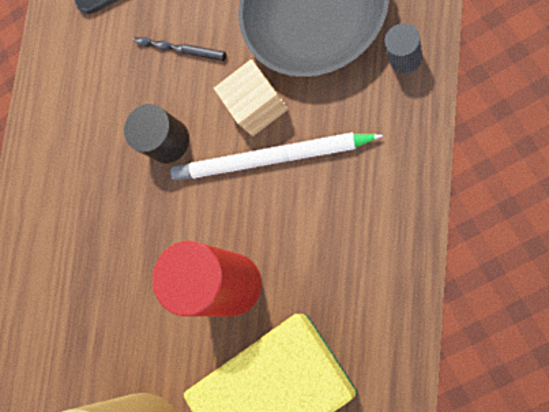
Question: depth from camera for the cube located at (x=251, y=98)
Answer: That's 399 mm.

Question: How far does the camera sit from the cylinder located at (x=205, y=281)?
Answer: Looks like 339 mm.

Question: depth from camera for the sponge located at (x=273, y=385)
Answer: About 369 mm.

